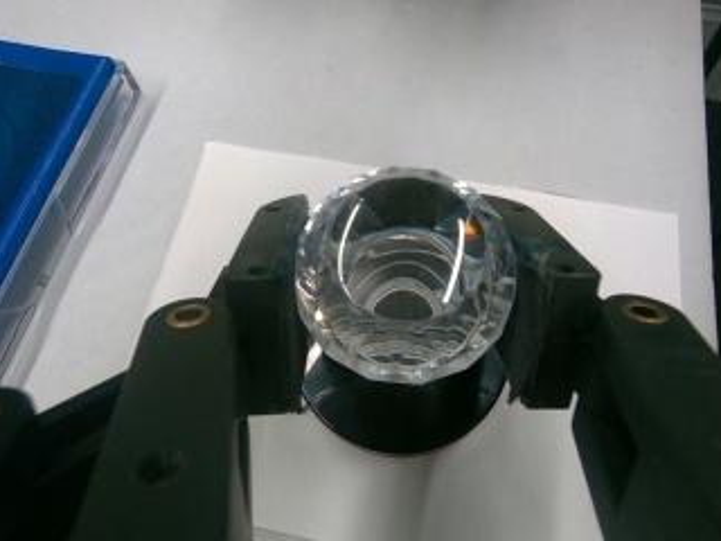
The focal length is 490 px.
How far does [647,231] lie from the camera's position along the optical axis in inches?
5.56

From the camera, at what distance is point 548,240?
9.1 cm

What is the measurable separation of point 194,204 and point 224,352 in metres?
0.094

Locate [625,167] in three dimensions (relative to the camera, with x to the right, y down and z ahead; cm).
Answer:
(8.2, -3.2, 15.0)

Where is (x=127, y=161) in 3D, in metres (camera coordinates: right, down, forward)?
(-0.076, -0.035, 0.158)

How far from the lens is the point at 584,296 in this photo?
8.0 cm

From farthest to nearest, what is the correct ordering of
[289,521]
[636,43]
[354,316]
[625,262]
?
[636,43] > [625,262] > [289,521] > [354,316]

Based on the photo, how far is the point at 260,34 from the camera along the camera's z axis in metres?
0.177

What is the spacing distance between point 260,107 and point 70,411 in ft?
0.395

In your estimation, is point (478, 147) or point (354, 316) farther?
point (478, 147)

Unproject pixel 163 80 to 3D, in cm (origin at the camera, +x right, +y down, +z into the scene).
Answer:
(-6.9, -6.7, 17.1)

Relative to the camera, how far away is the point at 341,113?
16.1 cm

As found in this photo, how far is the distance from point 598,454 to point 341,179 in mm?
105

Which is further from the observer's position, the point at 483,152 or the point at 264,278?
the point at 483,152

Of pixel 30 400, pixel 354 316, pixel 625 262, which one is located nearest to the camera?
pixel 30 400

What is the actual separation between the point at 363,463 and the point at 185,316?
65mm

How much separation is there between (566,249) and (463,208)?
0.022 m

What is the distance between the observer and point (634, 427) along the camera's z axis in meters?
0.062

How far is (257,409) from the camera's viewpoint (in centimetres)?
8.8

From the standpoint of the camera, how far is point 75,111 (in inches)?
5.77

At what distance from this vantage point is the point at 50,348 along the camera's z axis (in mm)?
136

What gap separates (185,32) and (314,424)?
147 mm

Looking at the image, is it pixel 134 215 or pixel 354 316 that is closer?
pixel 354 316
